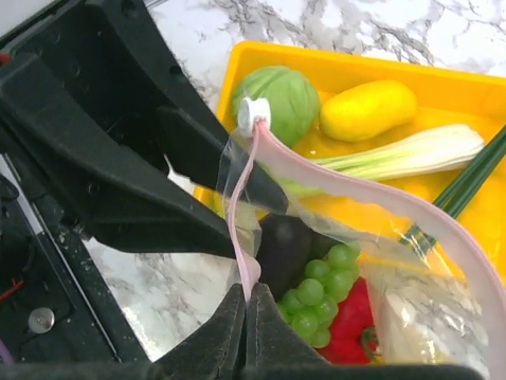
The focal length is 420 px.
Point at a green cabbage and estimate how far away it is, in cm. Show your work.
Position in the image: (282, 98)
Edges: (239, 83), (316, 119)
Apparent size = √((316 − 239)² + (119 − 83)²) = 85 px
True size ≈ 9.5 cm
Distance = focal length × true size ÷ apparent size = 420 × 9.5 ÷ 85 = 46.9 cm
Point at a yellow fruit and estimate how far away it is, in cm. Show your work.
Position in the image: (366, 109)
Edges: (322, 130), (411, 91)
Apparent size = √((411 − 322)² + (130 − 91)²) = 97 px
True size ≈ 11.4 cm
Distance = focal length × true size ÷ apparent size = 420 × 11.4 ÷ 97 = 49.4 cm
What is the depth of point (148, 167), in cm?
17.7
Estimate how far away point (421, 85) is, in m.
0.497
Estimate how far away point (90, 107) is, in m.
0.187
